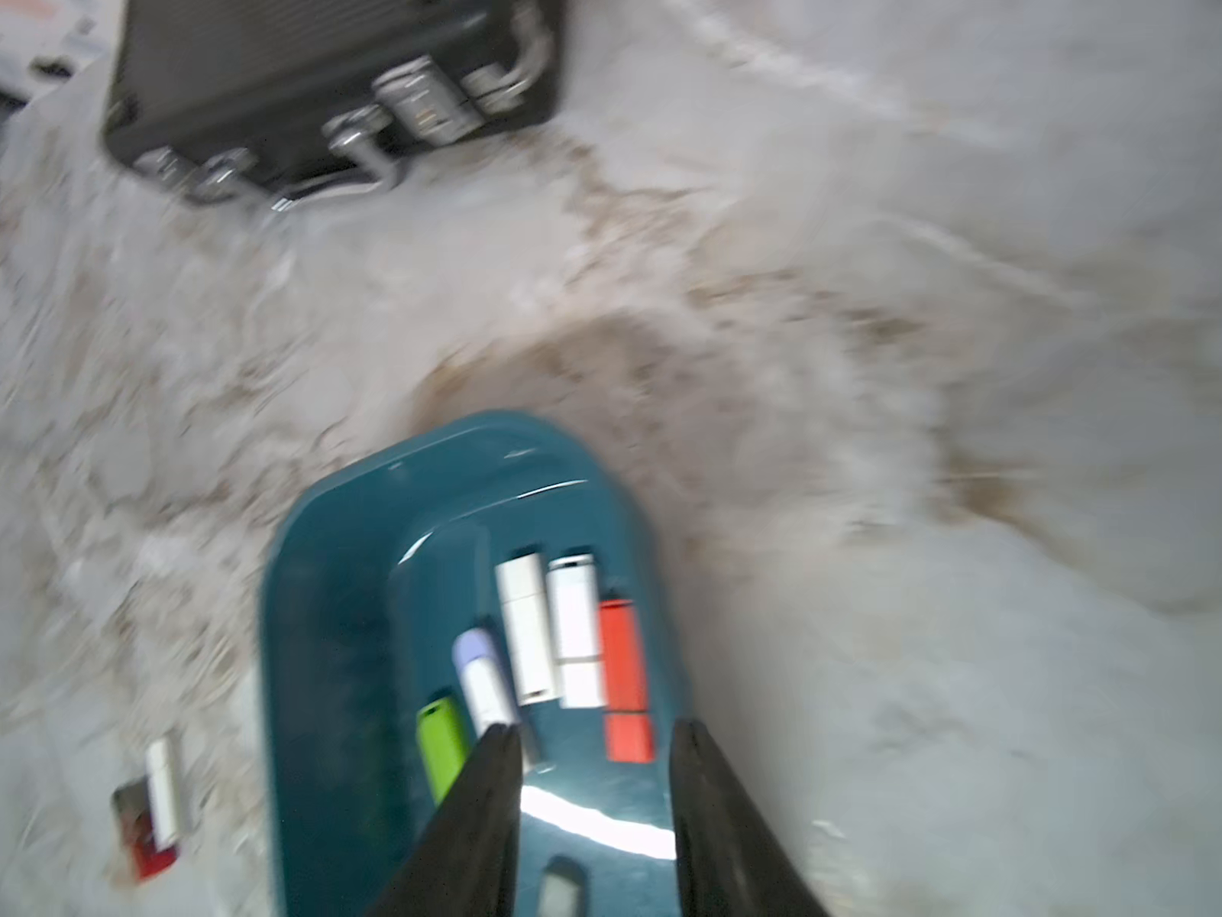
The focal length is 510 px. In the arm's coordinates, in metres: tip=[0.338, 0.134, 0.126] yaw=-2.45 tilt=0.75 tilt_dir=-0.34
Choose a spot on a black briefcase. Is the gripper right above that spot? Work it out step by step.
Black briefcase: at (279, 103)
Going straight down, the gripper lands at: (727, 647)
Error right in the picture: about -0.190 m
Error up in the picture: about 0.230 m
Picture right, in the arm's axes = (cos(yaw), sin(yaw)) = (cos(-2.45), sin(-2.45)) = (-0.770, -0.638)
Picture up, in the arm's axes = (-sin(yaw), cos(yaw)) = (0.638, -0.770)
Move = error right * picture right + error up * picture up = -0.190 * (-0.770, -0.638) + 0.230 * (0.638, -0.770) = (0.293, -0.056) m
New position = tip + move = (0.338, 0.134) + (0.293, -0.056) = (0.631, 0.078) m
Length of the move = sqrt(0.293^2 + (-0.056)^2) = 0.298 m
Lined up (within 0.02 m)? 0.298 >= 0.02, so no
